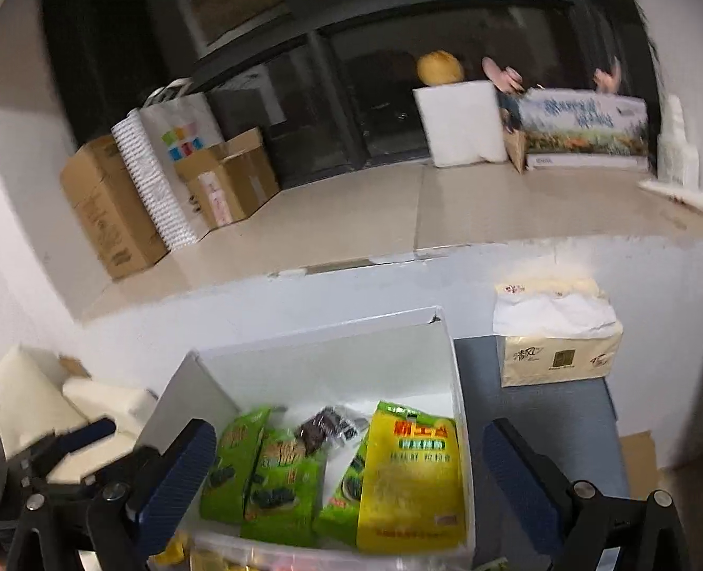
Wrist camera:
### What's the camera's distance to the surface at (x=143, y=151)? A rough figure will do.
62 centimetres

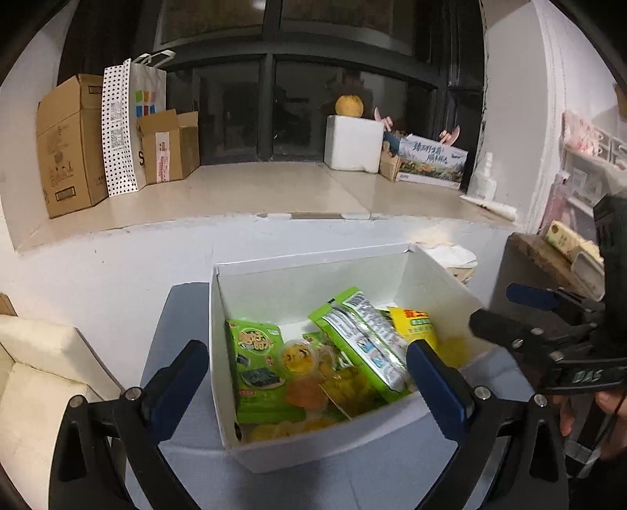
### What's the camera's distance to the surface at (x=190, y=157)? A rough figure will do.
63 centimetres

